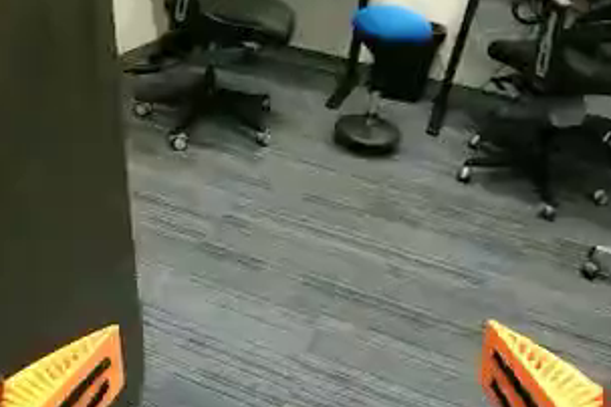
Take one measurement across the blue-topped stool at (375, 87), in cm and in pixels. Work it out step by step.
True size ≈ 60.4 cm
Opposite edges: (351, 150), (406, 9)
Size in the image = √((406 - 351)² + (150 - 9)²) = 151 px
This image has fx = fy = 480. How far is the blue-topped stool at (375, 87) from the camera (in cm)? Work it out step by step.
Depth = focal length · true size / size in the image = 480 · 60.4 / 151 = 192.0 cm
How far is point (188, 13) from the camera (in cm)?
176.2
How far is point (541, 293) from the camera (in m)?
1.560
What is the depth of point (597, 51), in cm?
170.8
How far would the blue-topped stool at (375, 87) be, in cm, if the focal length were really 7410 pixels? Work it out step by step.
Depth = focal length · true size / size in the image = 7410 · 60.4 / 151 = 2964.0 cm
